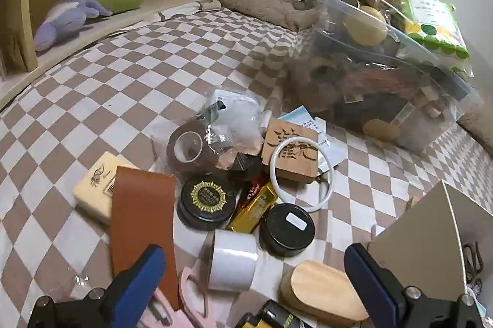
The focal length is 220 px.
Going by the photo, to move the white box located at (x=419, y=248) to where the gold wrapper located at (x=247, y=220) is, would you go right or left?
Left.
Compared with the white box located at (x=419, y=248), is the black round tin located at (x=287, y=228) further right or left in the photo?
Left.
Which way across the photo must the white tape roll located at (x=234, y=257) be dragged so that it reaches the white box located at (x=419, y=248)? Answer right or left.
Right.
